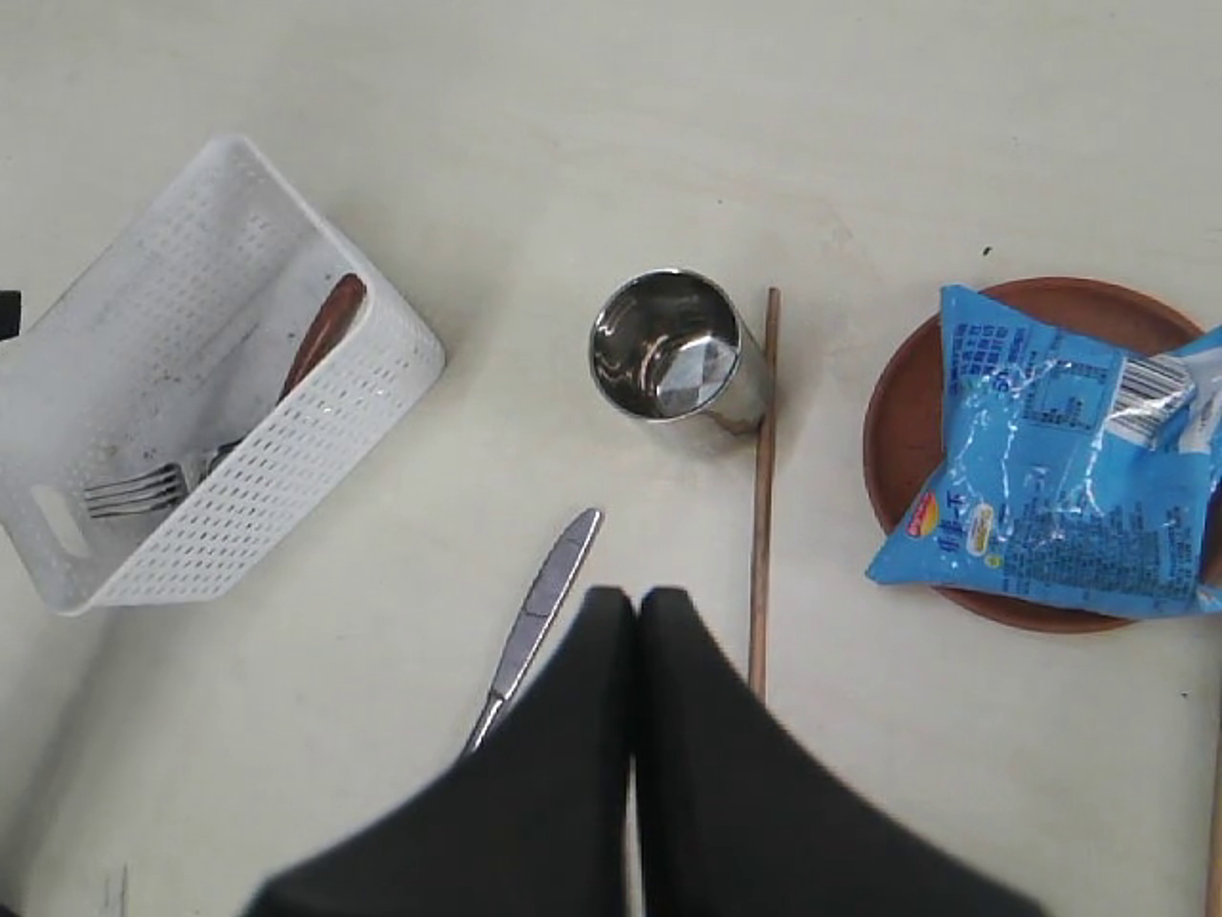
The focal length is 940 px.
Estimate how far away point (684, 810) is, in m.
0.069
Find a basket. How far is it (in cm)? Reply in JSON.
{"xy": [289, 480], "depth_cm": 47.8}
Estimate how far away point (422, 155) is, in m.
0.553
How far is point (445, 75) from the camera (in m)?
0.561
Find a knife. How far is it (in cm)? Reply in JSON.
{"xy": [545, 602], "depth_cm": 46.2}
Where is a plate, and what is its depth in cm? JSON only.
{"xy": [907, 411], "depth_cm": 41.6}
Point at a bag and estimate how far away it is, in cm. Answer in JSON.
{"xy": [1060, 457], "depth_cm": 35.1}
